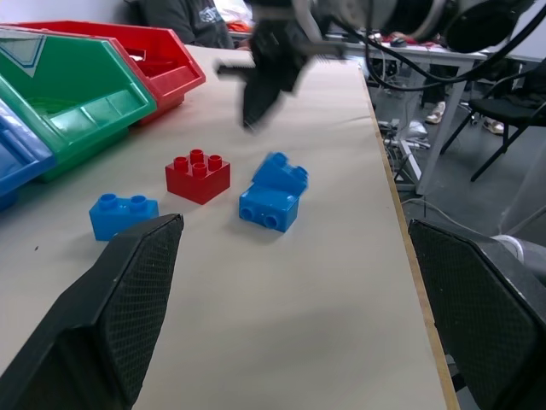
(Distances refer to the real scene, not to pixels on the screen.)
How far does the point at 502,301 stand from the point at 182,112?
37.4cm

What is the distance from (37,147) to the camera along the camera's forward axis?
0.622 ft

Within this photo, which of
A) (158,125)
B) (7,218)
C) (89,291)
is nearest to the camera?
(89,291)

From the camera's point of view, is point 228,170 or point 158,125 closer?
point 228,170

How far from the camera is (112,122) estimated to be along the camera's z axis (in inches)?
9.95

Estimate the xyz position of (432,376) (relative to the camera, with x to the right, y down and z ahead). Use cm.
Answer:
(6.2, 6.6, 12.9)

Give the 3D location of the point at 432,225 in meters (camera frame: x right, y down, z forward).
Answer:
(0.043, 0.005, 0.090)

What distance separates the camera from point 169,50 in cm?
38.8

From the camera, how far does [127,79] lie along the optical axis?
0.29 metres

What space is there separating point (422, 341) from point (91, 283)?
0.13 metres

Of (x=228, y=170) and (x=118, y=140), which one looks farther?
(x=118, y=140)

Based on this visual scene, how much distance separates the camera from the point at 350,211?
0.740 ft

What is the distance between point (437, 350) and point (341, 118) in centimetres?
29.9

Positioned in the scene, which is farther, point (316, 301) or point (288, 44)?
point (288, 44)

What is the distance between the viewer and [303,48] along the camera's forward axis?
0.27 metres

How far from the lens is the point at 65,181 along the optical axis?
235 mm

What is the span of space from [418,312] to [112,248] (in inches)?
5.41

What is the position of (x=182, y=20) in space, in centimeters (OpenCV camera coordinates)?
(-29.2, -60.5, 108.2)

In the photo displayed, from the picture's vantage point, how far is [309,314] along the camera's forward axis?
149mm

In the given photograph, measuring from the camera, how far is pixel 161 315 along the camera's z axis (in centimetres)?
8.2

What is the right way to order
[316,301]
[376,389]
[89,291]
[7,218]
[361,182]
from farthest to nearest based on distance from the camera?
1. [361,182]
2. [7,218]
3. [316,301]
4. [376,389]
5. [89,291]

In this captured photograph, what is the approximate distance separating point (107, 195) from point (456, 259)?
16.9 cm

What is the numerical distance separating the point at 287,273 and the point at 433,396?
0.264 feet
